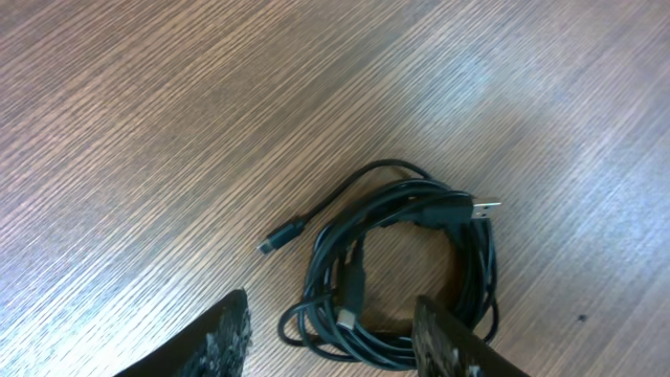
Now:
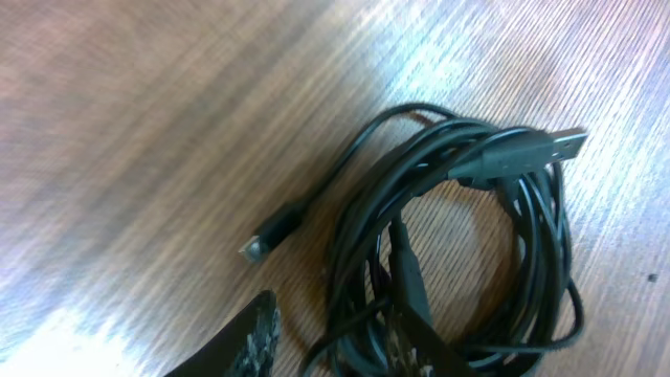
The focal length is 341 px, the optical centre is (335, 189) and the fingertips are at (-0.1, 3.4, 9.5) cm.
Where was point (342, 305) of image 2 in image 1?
[308, 294]
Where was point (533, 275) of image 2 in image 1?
[465, 296]
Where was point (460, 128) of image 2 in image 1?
[416, 186]
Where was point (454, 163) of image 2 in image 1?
[401, 212]
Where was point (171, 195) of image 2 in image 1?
[220, 205]
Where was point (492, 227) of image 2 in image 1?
[443, 257]
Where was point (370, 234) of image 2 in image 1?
[335, 251]
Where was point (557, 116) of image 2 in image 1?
[517, 177]
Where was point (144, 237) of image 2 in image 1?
[201, 229]
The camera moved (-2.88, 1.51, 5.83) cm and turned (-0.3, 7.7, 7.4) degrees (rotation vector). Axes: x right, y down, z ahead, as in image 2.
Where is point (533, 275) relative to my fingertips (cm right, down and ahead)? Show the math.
Same point in image 1: (465, 296)
Lens distortion: small
Corrected for the turn = (465, 296) rotated by (0.3, -7.7, -7.4) degrees = (427, 276)
Parallax in x = 427 - 533 = -106 px
Pixels from centre = 427 - 335 = 92 px
Depth = (focal length * move right - pixels from centre * move ahead) / parallax = (341 * (-2.88) - 92 * 5.83) / (-106) = (-982.08 - 536.36) / (-106) = -1518.44 / (-106) = 14.3 cm
Right of the camera = (x - centre x) * depth / focal length = (533 - 335) * 14.3 / 341 = 8.3 cm
Down from the camera = (y - centre y) * depth / focal length = (275 - 189) * 14.3 / 341 = 3.6 cm
Offset = (right, down, depth) - fingertips = (8.3, 3.6, 14.3) - (-0.1, 3.4, 9.5) = (8.4, 0.2, 4.8) cm
Between the fingers? no
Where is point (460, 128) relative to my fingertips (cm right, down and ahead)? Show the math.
Same point in image 1: (416, 186)
Lens distortion: small
Corrected for the turn = (416, 186) rotated by (0.3, -7.7, -7.4) degrees = (368, 177)
Parallax in x = 368 - 460 = -92 px
Pixels from centre = 368 - 335 = 33 px
Depth = (focal length * move right - pixels from centre * move ahead) / parallax = (341 * (-2.88) - 33 * 5.83) / (-92) = (-982.08 - 192.39) / (-92) = -1174.47 / (-92) = 12.8 cm
Right of the camera = (x - centre x) * depth / focal length = (460 - 335) * 12.8 / 341 = 4.7 cm
Down from the camera = (y - centre y) * depth / focal length = (128 - 189) * 12.8 / 341 = -2.3 cm
Offset = (right, down, depth) - fingertips = (4.7, -2.3, 12.8) - (-0.1, 3.4, 9.5) = (4.8, -5.7, 3.3) cm
Between the fingers? no
